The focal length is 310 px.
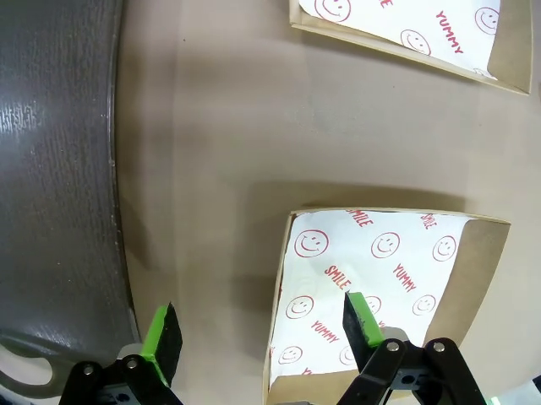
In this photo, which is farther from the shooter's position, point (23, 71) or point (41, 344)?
point (41, 344)

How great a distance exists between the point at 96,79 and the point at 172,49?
0.131 ft

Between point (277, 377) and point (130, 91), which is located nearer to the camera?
point (130, 91)

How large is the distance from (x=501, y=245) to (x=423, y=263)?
5.3 centimetres

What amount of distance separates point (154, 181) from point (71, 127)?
53 millimetres

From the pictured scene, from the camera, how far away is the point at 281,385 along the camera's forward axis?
193 mm

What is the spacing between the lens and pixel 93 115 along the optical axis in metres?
0.129

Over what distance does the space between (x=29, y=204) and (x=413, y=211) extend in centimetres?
21.8

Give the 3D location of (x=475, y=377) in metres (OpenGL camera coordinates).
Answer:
(0.229, -0.184, -0.241)

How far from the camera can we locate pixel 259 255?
0.547 ft

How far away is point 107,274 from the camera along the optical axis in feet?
0.519

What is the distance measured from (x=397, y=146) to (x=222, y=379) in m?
0.194

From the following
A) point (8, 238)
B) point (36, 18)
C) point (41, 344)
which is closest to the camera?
point (36, 18)

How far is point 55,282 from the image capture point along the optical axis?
158mm

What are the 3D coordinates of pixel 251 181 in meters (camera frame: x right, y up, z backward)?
(-0.007, 0.013, -0.152)

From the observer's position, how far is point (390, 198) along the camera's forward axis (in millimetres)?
161

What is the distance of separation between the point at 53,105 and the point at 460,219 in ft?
0.773

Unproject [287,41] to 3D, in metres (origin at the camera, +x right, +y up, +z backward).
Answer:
(0.011, 0.079, -0.130)

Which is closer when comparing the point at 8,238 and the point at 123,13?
the point at 123,13

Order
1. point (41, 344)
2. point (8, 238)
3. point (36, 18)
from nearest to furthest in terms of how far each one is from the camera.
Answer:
1. point (36, 18)
2. point (8, 238)
3. point (41, 344)

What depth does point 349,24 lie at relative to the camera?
125 millimetres

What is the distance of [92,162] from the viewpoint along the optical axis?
136mm

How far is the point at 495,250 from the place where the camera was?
151 millimetres
